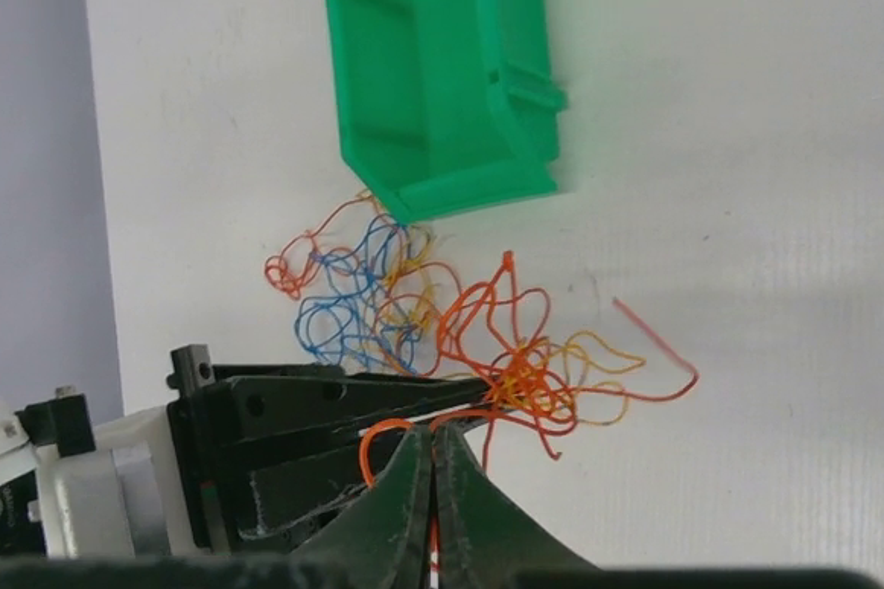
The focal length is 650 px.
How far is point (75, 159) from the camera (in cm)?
78.3
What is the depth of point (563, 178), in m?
0.405
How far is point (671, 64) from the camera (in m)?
0.358
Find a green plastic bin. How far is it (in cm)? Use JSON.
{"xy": [451, 101], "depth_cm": 44.7}
